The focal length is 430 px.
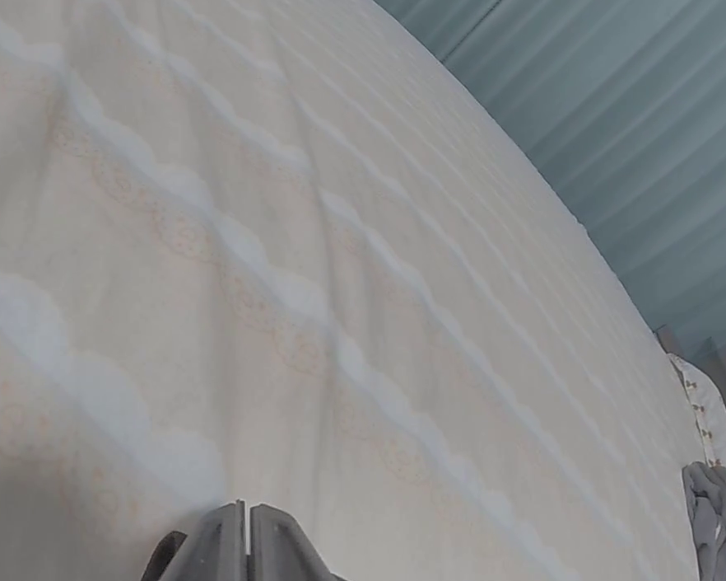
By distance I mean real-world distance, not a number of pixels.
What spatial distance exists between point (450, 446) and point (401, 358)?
0.144 ft

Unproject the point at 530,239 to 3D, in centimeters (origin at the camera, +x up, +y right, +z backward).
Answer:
(6.0, 20.2, -51.5)

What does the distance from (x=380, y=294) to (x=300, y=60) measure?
0.22 metres

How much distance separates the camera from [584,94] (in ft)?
4.19

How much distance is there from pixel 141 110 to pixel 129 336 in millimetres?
106

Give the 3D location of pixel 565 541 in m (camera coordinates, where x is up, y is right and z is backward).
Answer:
(-0.139, 0.122, -0.220)

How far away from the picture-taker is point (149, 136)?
147 mm

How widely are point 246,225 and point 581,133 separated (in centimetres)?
149.1

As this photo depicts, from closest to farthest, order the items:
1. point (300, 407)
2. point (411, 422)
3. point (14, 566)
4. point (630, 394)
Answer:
point (14, 566) < point (300, 407) < point (411, 422) < point (630, 394)

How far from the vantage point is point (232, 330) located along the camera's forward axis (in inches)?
5.00

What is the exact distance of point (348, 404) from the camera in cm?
14.9

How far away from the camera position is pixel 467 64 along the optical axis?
1.33 m

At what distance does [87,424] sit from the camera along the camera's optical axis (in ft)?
0.27

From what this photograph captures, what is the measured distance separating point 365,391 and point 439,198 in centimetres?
22.3

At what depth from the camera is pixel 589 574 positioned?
0.23 metres

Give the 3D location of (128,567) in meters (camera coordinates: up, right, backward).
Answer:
(-0.061, -0.047, -0.073)

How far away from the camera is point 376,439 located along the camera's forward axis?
5.92 inches

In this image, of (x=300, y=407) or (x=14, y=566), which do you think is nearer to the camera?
(x=14, y=566)

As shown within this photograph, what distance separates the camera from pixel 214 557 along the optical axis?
6.7 centimetres

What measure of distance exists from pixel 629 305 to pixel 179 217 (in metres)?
1.20

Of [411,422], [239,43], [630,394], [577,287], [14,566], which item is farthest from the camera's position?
[577,287]

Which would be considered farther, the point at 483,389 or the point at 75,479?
the point at 483,389
